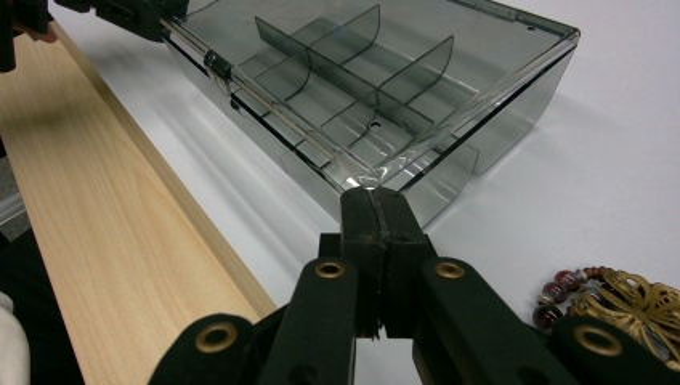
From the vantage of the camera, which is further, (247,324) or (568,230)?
(568,230)

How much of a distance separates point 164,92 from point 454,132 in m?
0.21

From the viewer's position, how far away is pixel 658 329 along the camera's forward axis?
10.8 cm

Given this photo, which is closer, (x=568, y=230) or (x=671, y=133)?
(x=568, y=230)

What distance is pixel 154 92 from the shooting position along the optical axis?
24.8 cm

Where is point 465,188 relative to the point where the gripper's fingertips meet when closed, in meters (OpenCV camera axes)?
(0.052, -0.008, 0.055)

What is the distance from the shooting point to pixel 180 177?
19.5cm

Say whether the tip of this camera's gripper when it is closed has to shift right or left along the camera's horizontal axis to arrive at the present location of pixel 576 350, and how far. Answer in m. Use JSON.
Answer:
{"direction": "right", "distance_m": 0.025}

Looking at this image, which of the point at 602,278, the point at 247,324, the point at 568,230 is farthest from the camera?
the point at 568,230

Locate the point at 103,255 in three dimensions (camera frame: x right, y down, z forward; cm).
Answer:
(-13.4, 3.6, 19.6)

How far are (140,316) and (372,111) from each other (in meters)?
0.16

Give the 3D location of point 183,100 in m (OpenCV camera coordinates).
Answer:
(-0.106, -0.063, 0.237)

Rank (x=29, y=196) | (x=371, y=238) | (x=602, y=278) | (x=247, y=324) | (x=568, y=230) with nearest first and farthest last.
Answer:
(x=247, y=324) < (x=371, y=238) < (x=602, y=278) < (x=568, y=230) < (x=29, y=196)

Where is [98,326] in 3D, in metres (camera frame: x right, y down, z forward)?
(-0.119, 0.067, 0.171)

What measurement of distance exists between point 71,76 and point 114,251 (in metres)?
0.22

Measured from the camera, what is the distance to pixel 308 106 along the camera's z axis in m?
0.21

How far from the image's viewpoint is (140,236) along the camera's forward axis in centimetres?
20.0

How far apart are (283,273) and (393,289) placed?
0.09m

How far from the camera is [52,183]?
238 millimetres

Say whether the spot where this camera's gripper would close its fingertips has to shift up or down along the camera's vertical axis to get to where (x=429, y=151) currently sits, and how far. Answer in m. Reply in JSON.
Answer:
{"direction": "up", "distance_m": 0.021}

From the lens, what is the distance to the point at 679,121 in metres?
0.17

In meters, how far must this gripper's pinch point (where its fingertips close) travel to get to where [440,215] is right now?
0.06

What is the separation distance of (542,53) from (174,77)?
0.24 m

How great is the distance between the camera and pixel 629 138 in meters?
0.17

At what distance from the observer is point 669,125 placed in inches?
6.75

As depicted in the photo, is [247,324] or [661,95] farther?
[661,95]

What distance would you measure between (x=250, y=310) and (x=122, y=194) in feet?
0.41
